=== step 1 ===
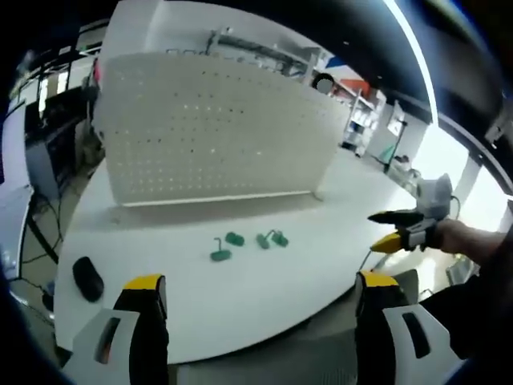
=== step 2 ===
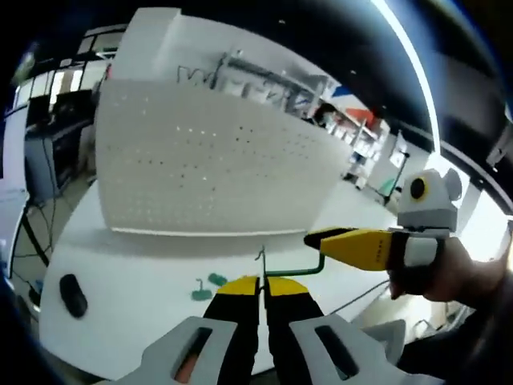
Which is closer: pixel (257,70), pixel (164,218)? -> That's pixel (164,218).
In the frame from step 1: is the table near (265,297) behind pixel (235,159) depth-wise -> No
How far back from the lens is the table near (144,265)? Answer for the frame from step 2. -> Roughly 30.4 cm.
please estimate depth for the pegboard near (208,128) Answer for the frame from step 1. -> It's 35.2 cm away.
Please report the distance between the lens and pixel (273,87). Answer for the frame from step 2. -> Depth: 257.7 cm.
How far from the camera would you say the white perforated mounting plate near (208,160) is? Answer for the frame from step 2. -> The depth is 35.6 cm.
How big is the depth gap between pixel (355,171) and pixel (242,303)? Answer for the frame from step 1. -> Around 91.2 cm, I think.
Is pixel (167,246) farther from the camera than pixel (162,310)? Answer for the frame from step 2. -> Yes
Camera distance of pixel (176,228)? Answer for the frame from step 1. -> I'd say 36.3 cm.
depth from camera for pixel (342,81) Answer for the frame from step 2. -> About 270.9 cm.
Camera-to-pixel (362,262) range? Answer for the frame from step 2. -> Close to 9.0 cm.
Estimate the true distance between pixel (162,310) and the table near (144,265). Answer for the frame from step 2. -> roughly 12.0 cm
